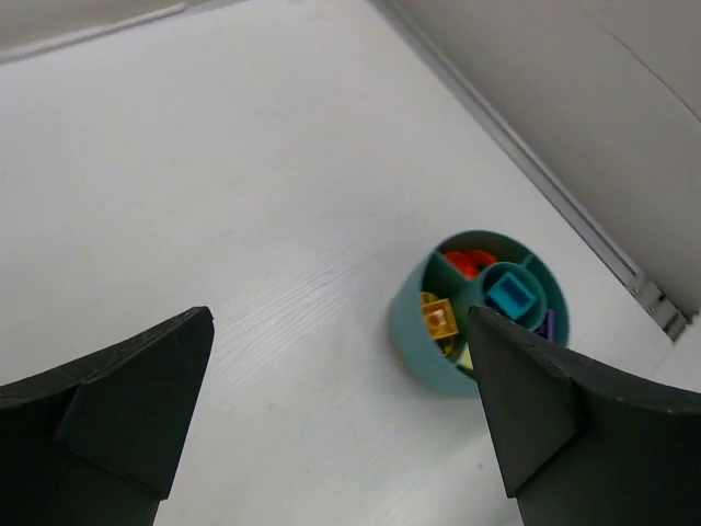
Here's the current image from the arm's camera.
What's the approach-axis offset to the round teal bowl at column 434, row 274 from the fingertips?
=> 169 millimeters
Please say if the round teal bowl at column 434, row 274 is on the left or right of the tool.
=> right
